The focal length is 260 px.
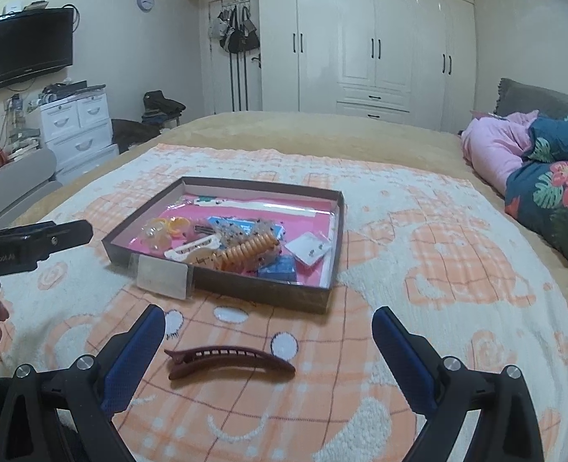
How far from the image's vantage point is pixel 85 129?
1160 mm

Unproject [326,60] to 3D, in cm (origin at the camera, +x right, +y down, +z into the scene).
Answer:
(46.2, -174.2, 218.2)

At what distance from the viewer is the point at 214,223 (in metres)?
0.339

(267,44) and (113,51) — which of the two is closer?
(113,51)

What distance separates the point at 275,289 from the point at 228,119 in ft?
4.410

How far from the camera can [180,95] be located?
261.0 cm

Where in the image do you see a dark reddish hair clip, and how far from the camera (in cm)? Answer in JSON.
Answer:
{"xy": [229, 360], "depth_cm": 18.9}

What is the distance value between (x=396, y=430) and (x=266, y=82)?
9.476 feet

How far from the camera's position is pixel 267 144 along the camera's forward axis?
81.7cm

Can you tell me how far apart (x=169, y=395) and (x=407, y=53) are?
2.973m

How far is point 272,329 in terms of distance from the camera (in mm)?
236

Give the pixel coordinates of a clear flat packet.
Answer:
(163,276)

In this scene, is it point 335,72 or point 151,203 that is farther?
point 335,72

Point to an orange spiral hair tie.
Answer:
(248, 251)

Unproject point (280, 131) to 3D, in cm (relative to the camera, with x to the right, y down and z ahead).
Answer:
(-0.9, -41.8, 102.0)

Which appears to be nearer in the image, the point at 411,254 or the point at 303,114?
the point at 411,254

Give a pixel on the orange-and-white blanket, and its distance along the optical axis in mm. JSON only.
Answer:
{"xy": [417, 297], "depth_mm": 261}

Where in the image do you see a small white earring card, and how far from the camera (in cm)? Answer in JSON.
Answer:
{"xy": [309, 249], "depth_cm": 32.2}

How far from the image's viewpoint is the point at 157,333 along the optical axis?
90 millimetres

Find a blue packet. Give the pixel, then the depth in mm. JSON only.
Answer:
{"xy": [280, 270], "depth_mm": 273}

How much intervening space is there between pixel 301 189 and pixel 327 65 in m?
2.450

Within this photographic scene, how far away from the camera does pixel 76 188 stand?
0.546 meters

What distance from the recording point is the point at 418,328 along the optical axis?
22.4cm
